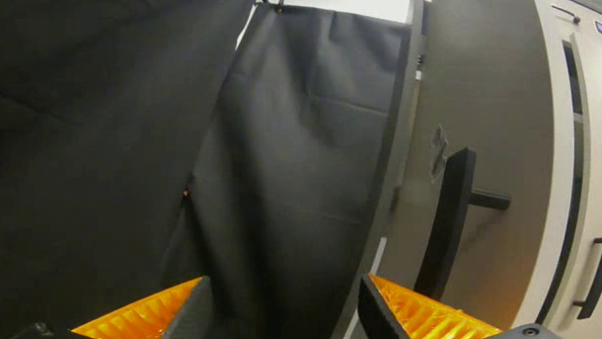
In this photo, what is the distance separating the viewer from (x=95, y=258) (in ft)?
1.73

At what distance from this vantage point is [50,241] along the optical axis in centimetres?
41.7

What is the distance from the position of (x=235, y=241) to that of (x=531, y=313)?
0.75 m

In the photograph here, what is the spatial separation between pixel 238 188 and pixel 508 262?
2.400 ft

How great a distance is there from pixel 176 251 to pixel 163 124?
0.38 meters

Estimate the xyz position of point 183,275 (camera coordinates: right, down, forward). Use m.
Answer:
(-0.311, 0.327, 0.762)

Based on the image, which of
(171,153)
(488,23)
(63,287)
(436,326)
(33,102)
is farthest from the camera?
(171,153)

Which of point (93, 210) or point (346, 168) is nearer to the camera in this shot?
point (93, 210)

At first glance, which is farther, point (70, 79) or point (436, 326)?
point (70, 79)

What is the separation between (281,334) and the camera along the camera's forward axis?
0.74m

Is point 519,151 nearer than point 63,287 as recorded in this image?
Yes

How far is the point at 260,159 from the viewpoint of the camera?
2.691ft

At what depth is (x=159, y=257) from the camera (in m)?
0.71

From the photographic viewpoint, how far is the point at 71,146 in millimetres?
444

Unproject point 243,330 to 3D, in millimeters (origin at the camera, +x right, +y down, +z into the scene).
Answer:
(-155, 505, 754)

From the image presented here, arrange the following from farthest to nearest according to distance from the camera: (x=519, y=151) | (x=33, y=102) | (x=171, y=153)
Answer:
1. (x=171, y=153)
2. (x=33, y=102)
3. (x=519, y=151)

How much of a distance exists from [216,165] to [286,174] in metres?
0.20

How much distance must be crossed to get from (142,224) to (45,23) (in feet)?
1.69

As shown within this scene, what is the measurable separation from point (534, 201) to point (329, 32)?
34.64 inches

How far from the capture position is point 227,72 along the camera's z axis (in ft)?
2.84

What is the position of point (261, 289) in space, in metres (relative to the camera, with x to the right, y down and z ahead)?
(-0.102, 0.355, 0.765)

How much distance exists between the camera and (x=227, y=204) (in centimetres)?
81.1

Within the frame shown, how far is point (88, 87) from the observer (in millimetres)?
453
